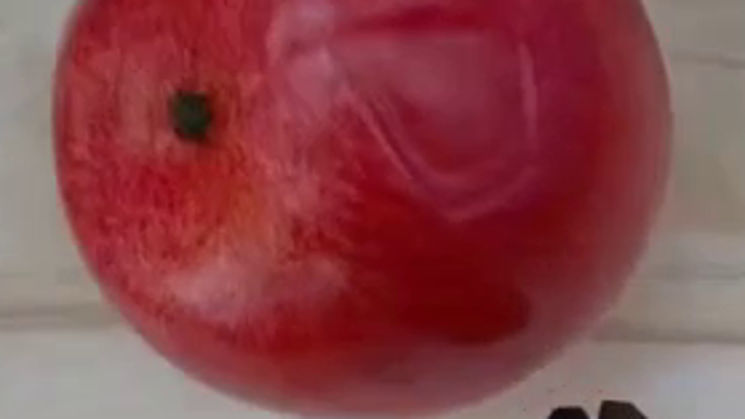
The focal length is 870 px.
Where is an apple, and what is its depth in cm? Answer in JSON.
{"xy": [364, 121], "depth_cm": 9.1}
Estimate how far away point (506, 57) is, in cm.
9.6
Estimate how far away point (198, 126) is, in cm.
9.5
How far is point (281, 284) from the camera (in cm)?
9.5
